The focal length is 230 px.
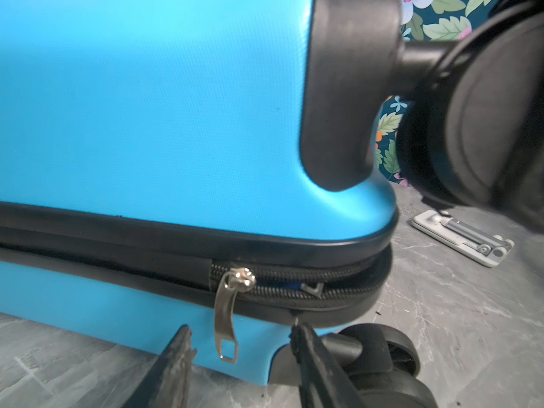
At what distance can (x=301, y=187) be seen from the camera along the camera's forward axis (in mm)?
83

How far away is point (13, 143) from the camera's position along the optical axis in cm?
8.4

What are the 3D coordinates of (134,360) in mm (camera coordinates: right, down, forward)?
(-112, 119, 172)

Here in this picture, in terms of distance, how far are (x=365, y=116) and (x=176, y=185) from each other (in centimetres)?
7.0

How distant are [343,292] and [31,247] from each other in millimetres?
165

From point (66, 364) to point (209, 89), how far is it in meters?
0.227

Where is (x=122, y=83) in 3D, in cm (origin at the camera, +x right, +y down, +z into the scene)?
(-5.0, -3.8, 7.1)

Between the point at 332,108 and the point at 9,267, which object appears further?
the point at 9,267

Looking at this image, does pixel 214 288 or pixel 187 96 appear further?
pixel 214 288

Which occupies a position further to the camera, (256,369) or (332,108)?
(256,369)

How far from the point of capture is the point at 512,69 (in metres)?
0.071

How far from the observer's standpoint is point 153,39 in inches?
2.61

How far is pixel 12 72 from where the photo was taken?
7.3cm

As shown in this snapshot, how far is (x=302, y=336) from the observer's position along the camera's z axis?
0.288 feet

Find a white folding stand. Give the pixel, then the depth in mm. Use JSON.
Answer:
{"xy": [463, 236], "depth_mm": 376}

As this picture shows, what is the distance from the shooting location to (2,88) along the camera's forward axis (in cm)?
7.5

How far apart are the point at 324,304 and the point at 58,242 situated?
0.441ft

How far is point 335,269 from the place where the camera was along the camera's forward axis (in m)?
0.097
